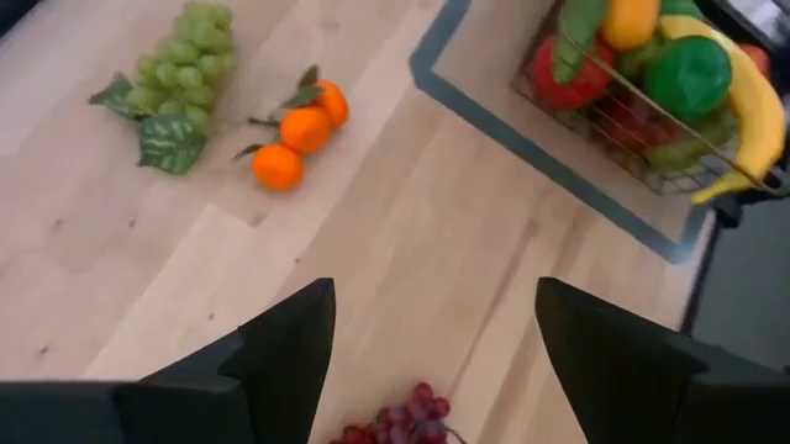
Operator: Numbering the items starting from the image's right edge, which gets number 1, the cucumber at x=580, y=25 or the green leaf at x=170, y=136?
Robot: The cucumber
Operator: If someone looked at this image through the back of the sheet, on which side of the green leaf would they see the banana, right or left?
Robot: Left
Operator: Sweeping a vertical line from the image's left edge toward its right, would it reach the banana before the cucumber?
Robot: No
Operator: If you slide a sheet of paper up over the printed photo from its bottom edge, which of the green leaf or the cucumber gets hidden first?
Robot: The green leaf
Operator: If you slide a sheet of paper down over the printed photo from its top edge, which of the cucumber or the green leaf gets hidden first?
Robot: The cucumber
